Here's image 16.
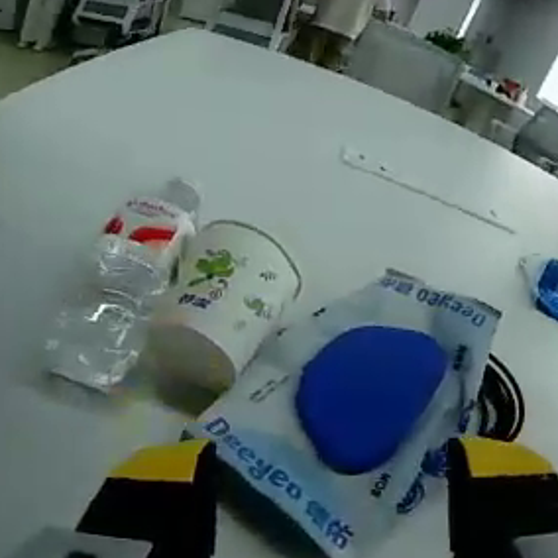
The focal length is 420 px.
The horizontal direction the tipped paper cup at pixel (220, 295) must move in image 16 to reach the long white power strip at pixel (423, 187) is right.
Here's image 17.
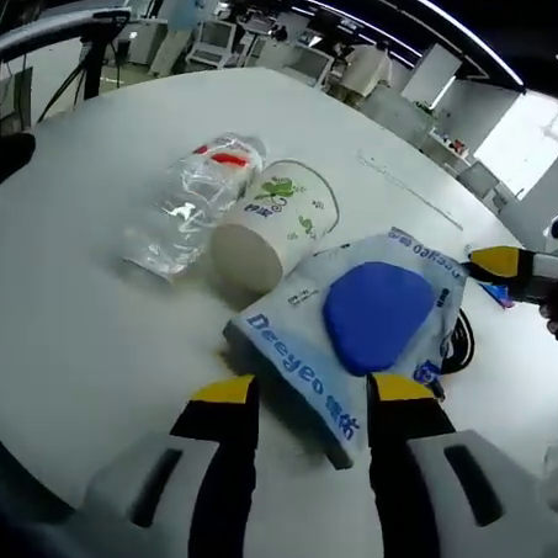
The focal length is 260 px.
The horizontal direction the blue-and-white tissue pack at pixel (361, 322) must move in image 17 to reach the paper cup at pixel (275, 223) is left.
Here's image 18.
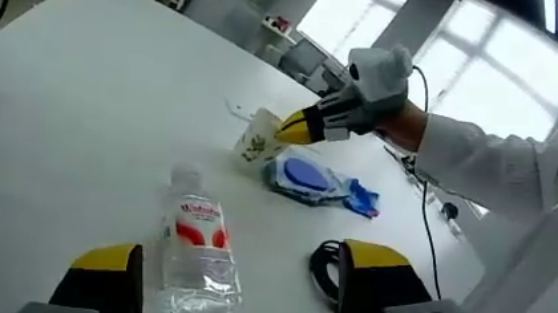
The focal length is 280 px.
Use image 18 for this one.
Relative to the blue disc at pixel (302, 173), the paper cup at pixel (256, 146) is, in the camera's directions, 8.9 cm to the left, 5.8 cm up and 9.9 cm back.
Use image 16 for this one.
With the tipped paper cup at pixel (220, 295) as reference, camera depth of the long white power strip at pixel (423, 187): farther.
